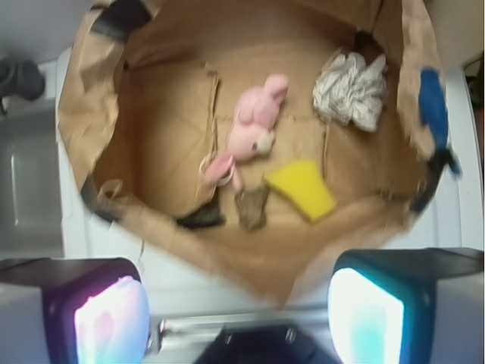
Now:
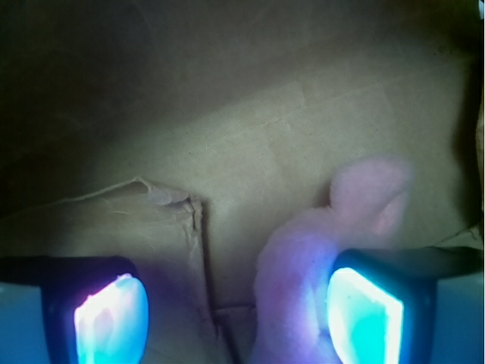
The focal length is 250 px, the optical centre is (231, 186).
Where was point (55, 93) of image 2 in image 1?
[184, 28]
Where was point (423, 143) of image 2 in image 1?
[305, 79]
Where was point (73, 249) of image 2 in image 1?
[172, 83]
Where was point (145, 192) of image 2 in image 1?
[203, 67]
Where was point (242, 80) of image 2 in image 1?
[245, 40]
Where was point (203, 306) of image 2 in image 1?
[211, 111]
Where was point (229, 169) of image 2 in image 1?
[232, 70]
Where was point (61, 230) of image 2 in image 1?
[169, 75]
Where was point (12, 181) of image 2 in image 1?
[155, 54]
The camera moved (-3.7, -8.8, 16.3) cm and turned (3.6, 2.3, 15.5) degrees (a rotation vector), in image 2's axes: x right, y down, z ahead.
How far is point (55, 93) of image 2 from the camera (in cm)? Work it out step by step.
Same point in image 1: (184, 28)
Lens distortion: too large to triangulate
Depth ≈ 7.1 cm
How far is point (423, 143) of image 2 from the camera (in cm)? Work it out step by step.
Same point in image 1: (305, 79)
Lens distortion: too large to triangulate
Depth ≈ 8.8 cm
